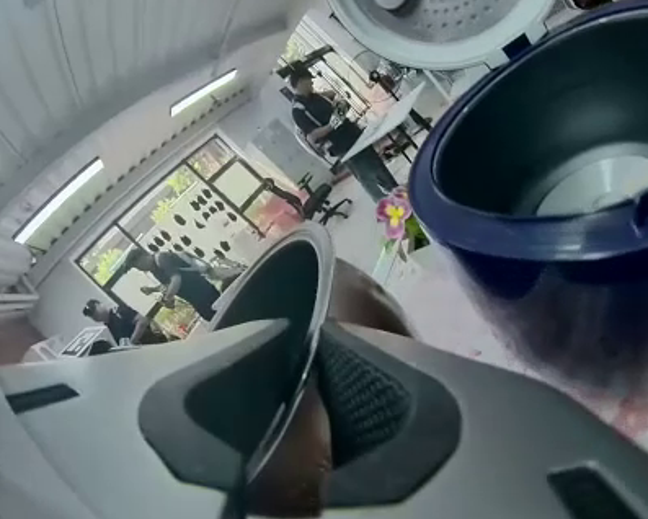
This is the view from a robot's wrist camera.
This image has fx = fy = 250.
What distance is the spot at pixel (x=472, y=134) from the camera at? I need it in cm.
About 18.9 centimeters
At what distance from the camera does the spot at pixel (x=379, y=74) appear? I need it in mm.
About 2971 millimeters
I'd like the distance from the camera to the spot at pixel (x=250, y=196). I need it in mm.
About 4574 millimeters
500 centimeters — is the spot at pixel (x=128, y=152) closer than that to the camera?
Yes
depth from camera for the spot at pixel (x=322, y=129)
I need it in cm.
About 189.1 centimeters
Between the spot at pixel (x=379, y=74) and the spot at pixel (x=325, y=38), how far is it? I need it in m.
About 1.360 meters
